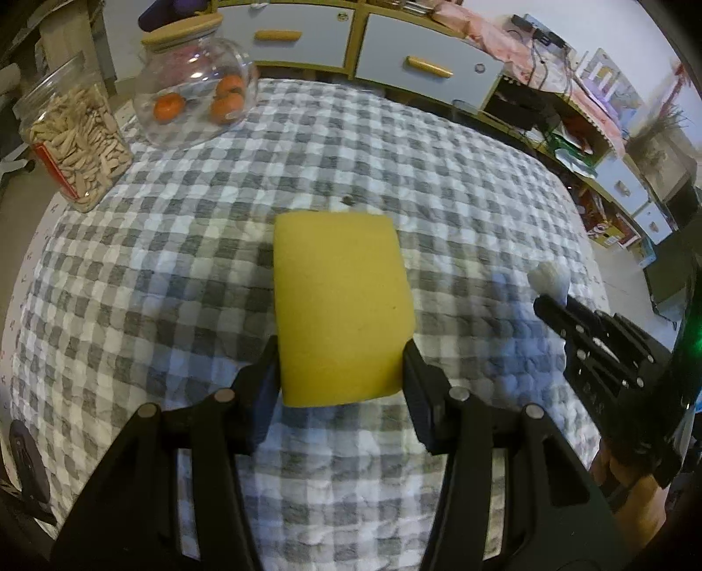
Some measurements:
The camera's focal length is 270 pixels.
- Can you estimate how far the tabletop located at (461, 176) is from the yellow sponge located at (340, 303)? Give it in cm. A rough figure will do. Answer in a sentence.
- The distance separating the yellow sponge located at (340, 303) and the tabletop located at (461, 176) is roughly 24 cm.
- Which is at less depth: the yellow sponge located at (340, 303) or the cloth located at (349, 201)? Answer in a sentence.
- The yellow sponge located at (340, 303) and the cloth located at (349, 201) differ in depth, and the closer of them is the yellow sponge.
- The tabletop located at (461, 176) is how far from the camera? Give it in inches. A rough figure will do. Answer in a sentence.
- In camera coordinates, the tabletop located at (461, 176) has a depth of 10 in.
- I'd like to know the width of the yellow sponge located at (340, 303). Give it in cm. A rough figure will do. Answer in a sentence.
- The span of the yellow sponge located at (340, 303) from edge to edge is 6 cm.
